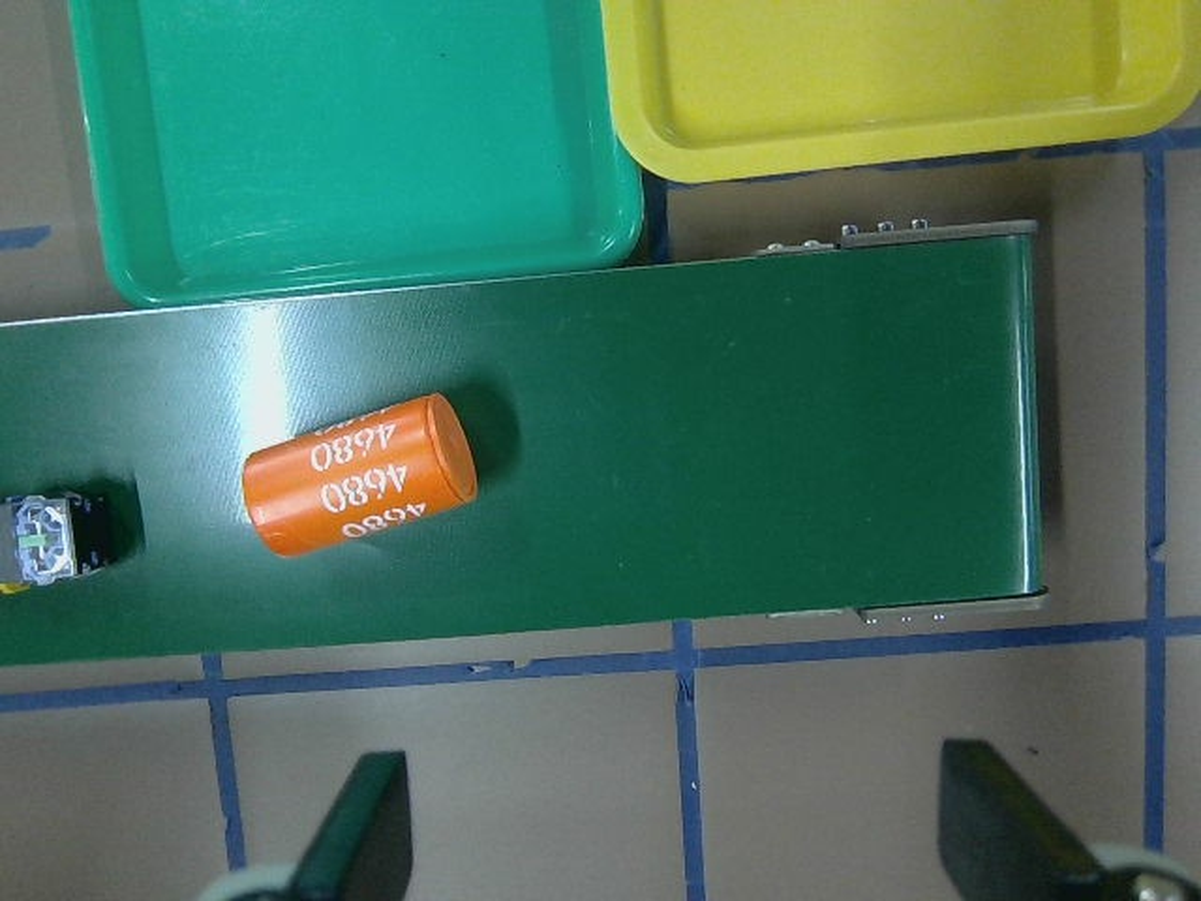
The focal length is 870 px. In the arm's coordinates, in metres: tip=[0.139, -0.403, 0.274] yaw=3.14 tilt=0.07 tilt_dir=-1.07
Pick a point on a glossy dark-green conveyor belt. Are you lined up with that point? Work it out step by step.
Glossy dark-green conveyor belt: at (760, 432)
Spot straight below the gripper: (651, 561)
Offset right in the picture ~ 0.046 m
Offset up in the picture ~ 0.053 m
Picture right, in the arm's axes = (cos(yaw), sin(yaw)) = (cos(3.14), sin(3.14)) = (-1.000, 0.002)
Picture up, in the arm's axes = (-sin(yaw), cos(yaw)) = (-0.002, -1.000)
Move = offset right * picture right + offset up * picture up = 0.046 * (-1.000, 0.002) + 0.053 * (-0.002, -1.000) = (-0.046, -0.053) m
New position = tip + move = (0.139, -0.403) + (-0.046, -0.053) = (0.093, -0.456) m
Length of the move = sqrt((-0.046)**2 + (-0.053)**2) = 0.070 m
Lined up (within 0.02 m)? 0.070 >= 0.02, so no
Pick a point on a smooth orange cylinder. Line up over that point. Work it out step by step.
Smooth orange cylinder: at (389, 468)
Spot straight below the gripper: (651, 561)
Offset right in the picture ~ -0.101 m
Offset up in the picture ~ 0.044 m
Picture right, in the arm's axes = (cos(yaw), sin(yaw)) = (cos(3.14), sin(3.14)) = (-1.000, 0.002)
Picture up, in the arm's axes = (-sin(yaw), cos(yaw)) = (-0.002, -1.000)
Move = offset right * picture right + offset up * picture up = -0.101 * (-1.000, 0.002) + 0.044 * (-0.002, -1.000) = (0.101, -0.044) m
New position = tip + move = (0.139, -0.403) + (0.101, -0.044) = (0.240, -0.447) m
Length of the move = sqrt(0.101**2 + (-0.044)**2) = 0.110 m
Already lined up (within 0.02 m)? 0.110 >= 0.02, so no
